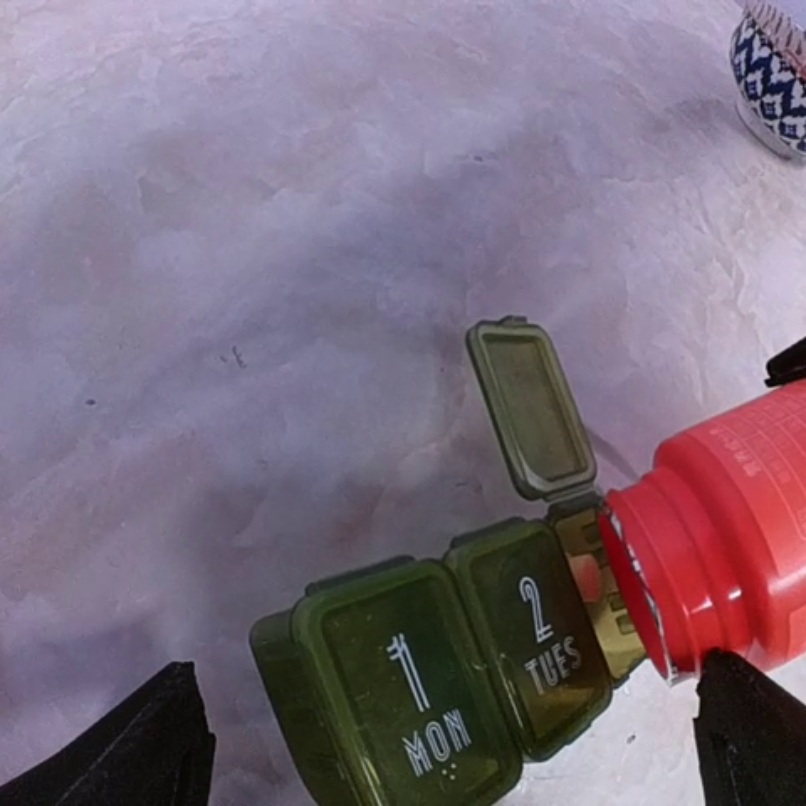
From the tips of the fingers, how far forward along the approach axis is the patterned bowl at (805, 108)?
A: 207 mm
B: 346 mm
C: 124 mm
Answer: A
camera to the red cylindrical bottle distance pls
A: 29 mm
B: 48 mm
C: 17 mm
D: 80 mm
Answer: D
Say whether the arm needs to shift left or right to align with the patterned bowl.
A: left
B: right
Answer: B
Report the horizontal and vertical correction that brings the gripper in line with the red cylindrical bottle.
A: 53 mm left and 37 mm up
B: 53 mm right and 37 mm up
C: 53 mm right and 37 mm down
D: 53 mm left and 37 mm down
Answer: B
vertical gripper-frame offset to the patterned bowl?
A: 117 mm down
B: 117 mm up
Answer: B
